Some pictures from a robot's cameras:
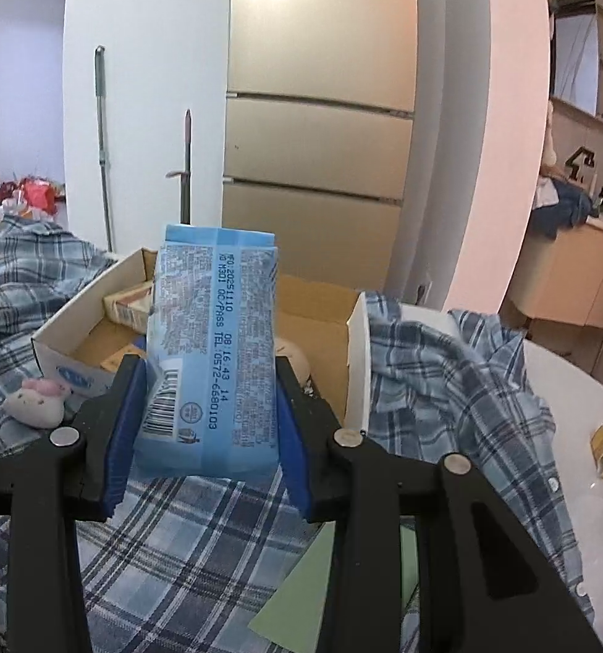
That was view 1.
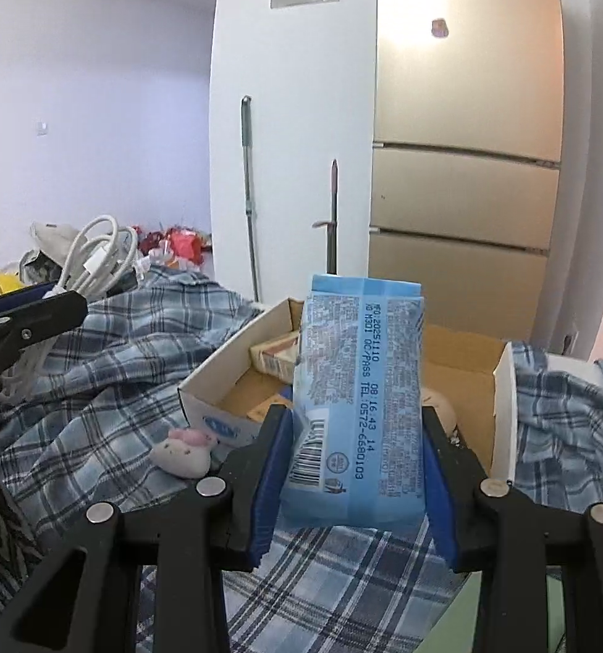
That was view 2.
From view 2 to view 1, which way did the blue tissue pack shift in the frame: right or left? left
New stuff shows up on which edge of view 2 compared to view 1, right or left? left
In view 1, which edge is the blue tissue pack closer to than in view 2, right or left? left
